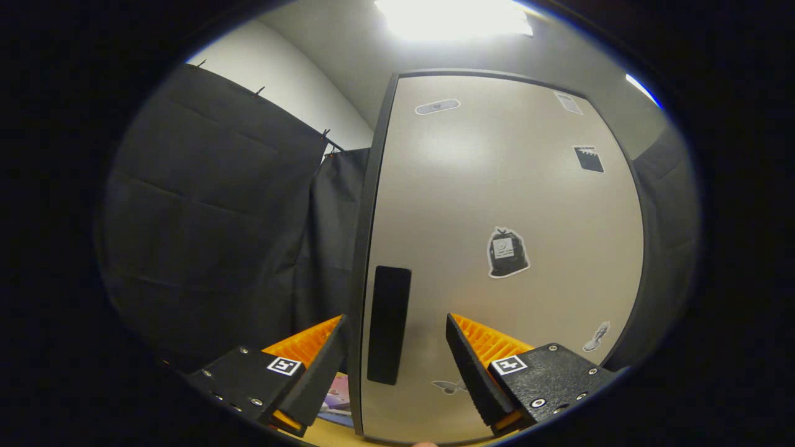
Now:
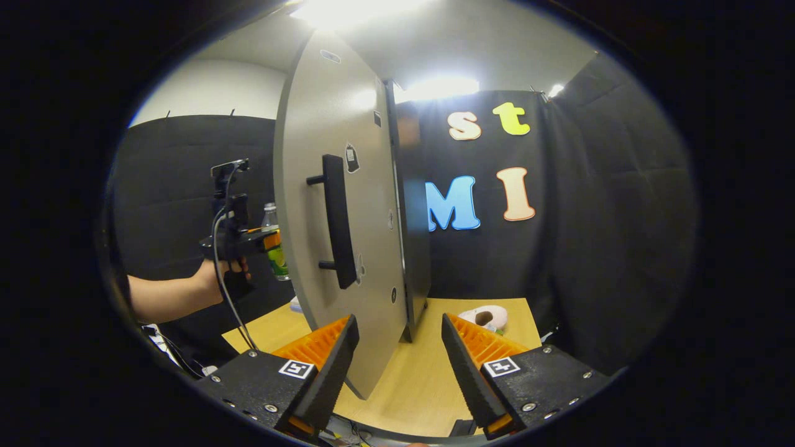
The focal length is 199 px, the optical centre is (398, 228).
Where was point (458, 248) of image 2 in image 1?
hidden
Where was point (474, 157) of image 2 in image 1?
hidden
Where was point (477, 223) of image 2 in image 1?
hidden
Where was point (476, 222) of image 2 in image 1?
hidden
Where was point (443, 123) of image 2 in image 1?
hidden
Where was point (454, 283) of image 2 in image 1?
hidden
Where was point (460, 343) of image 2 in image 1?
on the gripper
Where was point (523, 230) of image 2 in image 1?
hidden
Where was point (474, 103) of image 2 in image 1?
hidden
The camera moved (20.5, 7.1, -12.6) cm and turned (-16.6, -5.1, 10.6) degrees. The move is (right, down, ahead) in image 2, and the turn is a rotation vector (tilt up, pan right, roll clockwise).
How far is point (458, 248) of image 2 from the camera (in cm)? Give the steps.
In image 1: hidden, so can't triangulate
Estimated depth ≈ 92.5 cm
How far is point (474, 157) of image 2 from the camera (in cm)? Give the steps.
In image 1: hidden, so can't triangulate
Estimated depth ≈ 92.7 cm
